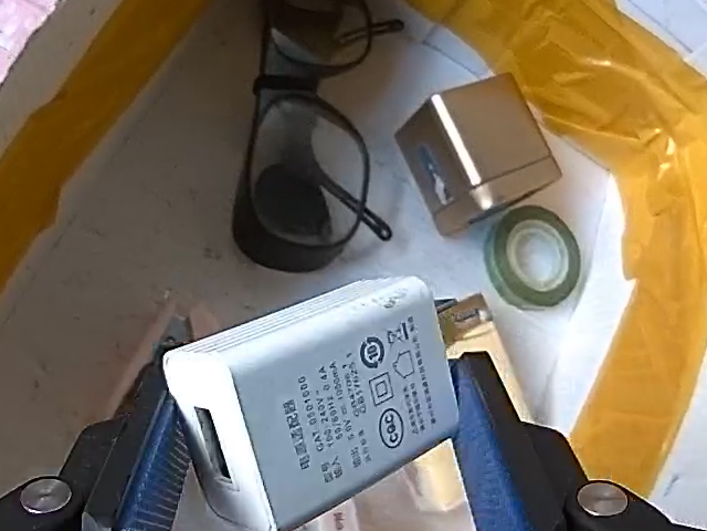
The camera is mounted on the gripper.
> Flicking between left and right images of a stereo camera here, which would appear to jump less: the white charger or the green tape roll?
The green tape roll
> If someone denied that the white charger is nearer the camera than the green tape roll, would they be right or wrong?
Wrong
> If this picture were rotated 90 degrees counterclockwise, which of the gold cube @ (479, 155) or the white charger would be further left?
The gold cube
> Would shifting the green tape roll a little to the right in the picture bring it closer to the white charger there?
No
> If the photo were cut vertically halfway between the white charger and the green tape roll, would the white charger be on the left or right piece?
Left
